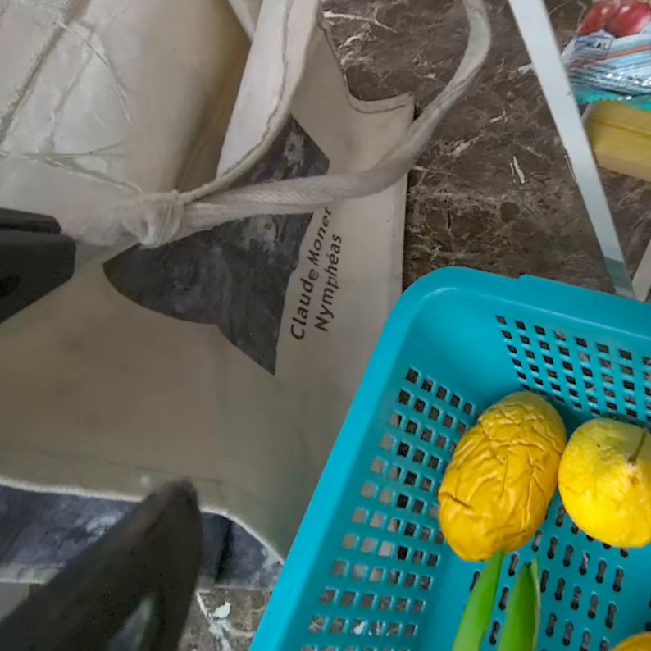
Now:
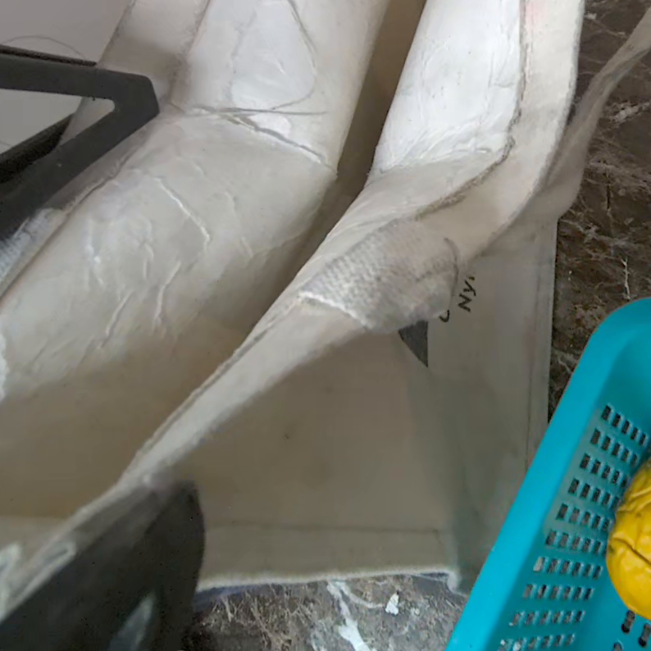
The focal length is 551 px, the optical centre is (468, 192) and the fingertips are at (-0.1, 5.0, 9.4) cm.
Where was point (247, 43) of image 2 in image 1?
[70, 101]
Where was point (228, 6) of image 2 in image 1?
[54, 74]
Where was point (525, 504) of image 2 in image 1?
[336, 460]
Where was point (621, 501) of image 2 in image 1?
[448, 463]
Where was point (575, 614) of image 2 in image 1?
[421, 579]
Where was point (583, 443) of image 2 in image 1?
[389, 402]
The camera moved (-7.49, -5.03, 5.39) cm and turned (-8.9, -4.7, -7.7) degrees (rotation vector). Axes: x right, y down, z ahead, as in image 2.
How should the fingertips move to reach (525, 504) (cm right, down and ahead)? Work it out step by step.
Same point in image 1: (336, 460)
Lens distortion: small
Corrected for the turn = (336, 460) rotated by (8.9, 4.7, 7.7) degrees = (363, 342)
Shift in x = 363 - 525 = -162 px
Pixels from centre = 363 - 468 = -105 px
Depth = (focal length * move right - pixels from centre * move ahead) / shift = (551 * (-7.49) - (-105) * 5.39) / (-162) = (-4126.99 - (-565.95)) / (-162) = -3561.04 / (-162) = 22.0 cm
Right of the camera ~ 2.2 cm
Down from the camera ~ 11.7 cm
Offset = (right, down, depth) - fingertips = (2.2, 11.7, 22.0) - (-0.1, 5.0, 9.4) = (2.3, 6.7, 12.6) cm
Would the fingertips close on that exact spot? no
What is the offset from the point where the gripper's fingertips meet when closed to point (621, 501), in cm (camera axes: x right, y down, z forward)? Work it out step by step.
Same point in image 1: (448, 463)
Lens distortion: small
Corrected for the turn = (448, 463) rotated by (8.9, 4.7, 7.7) degrees = (465, 362)
Shift in x = 465 - 621 = -156 px
Pixels from centre = 465 - 468 = -3 px
Depth = (focal length * move right - pixels from centre * move ahead) / shift = (551 * (-7.49) - (-3) * 5.39) / (-156) = (-4126.99 - (-16.17)) / (-156) = -4110.82 / (-156) = 26.4 cm
Right of the camera ~ 7.3 cm
Down from the camera ~ 13.9 cm
Offset = (right, down, depth) - fingertips = (7.3, 13.9, 26.4) - (-0.1, 5.0, 9.4) = (7.4, 8.9, 17.0) cm
Would the fingertips close on that exact spot? no
